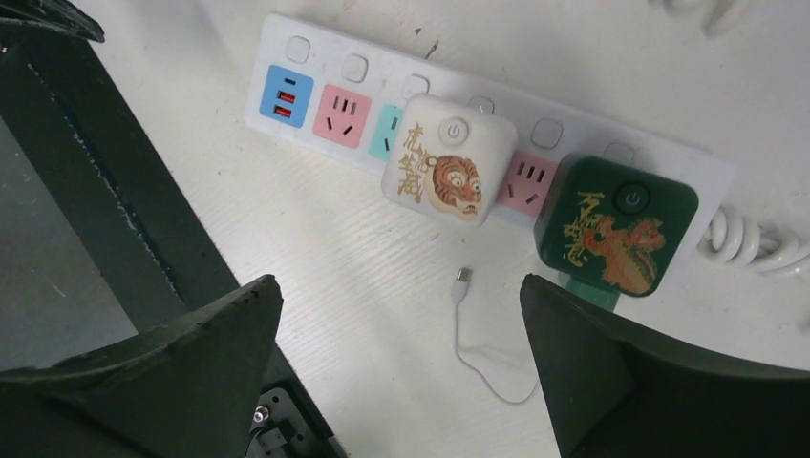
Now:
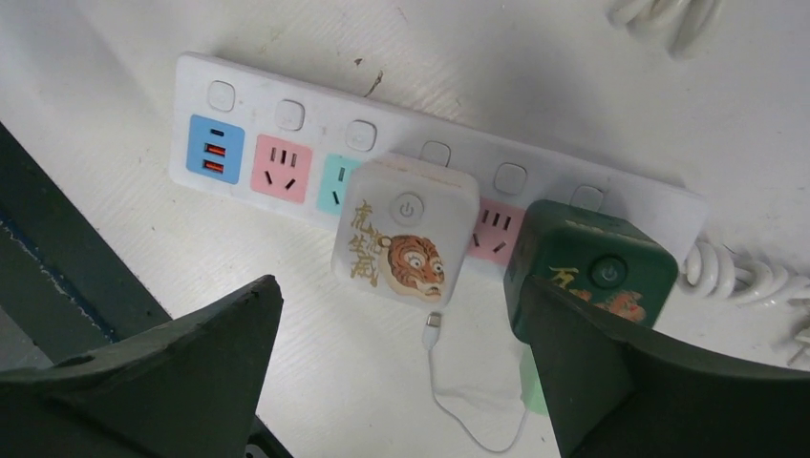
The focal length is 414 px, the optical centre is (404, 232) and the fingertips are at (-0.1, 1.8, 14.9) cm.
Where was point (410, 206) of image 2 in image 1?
[457, 128]
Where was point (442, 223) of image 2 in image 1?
[483, 148]
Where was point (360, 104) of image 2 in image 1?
[417, 61]
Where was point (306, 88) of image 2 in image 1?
[371, 45]
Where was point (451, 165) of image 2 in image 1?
[494, 114]
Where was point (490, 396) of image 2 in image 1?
[511, 357]
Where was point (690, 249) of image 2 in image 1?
[715, 211]
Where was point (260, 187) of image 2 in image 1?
[321, 132]
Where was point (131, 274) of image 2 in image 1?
[193, 215]
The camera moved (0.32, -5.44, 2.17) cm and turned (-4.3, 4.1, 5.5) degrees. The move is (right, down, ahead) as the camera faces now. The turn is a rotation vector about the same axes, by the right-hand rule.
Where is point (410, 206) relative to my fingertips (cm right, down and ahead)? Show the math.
Same point in image 1: (457, 128)
Lens distortion: small
Corrected for the turn = (457, 128) rotated by (4.3, -4.1, -5.5) degrees = (416, 92)
Parallax in y = 92 - 206 = -114 px
Pixels from centre = 92 - 232 = -140 px
Depth = (focal length * move down - pixels from centre * move ahead) / parallax = (414 * (-5.44) - (-140) * 2.17) / (-114) = (-2252.16 - (-303.8)) / (-114) = -1948.36 / (-114) = 17.1 cm
Right of the camera = (x - centre x) * depth / focal length = (410 - 404) * 17.1 / 414 = 0.2 cm
Down from the camera = (y - centre y) * depth / focal length = (206 - 232) * 17.1 / 414 = -1.1 cm
Offset = (right, down, depth) - fingertips = (0.2, -1.1, 17.1) - (-0.1, 1.8, 14.9) = (0.3, -2.9, 2.2) cm
Between the fingers? no
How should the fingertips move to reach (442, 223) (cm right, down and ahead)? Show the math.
Same point in image 1: (483, 148)
Lens distortion: small
Corrected for the turn = (483, 148) rotated by (4.3, -4.1, -5.5) degrees = (444, 110)
Parallax in y = 110 - 223 = -113 px
Pixels from centre = 110 - 232 = -122 px
Depth = (focal length * move down - pixels from centre * move ahead) / parallax = (414 * (-5.44) - (-122) * 2.17) / (-113) = (-2252.16 - (-264.74)) / (-113) = -1987.42 / (-113) = 17.6 cm
Right of the camera = (x - centre x) * depth / focal length = (442 - 404) * 17.6 / 414 = 1.6 cm
Down from the camera = (y - centre y) * depth / focal length = (223 - 232) * 17.6 / 414 = -0.4 cm
Offset = (right, down, depth) - fingertips = (1.6, -0.4, 17.6) - (-0.1, 1.8, 14.9) = (1.7, -2.2, 2.7) cm
Between the fingers? no
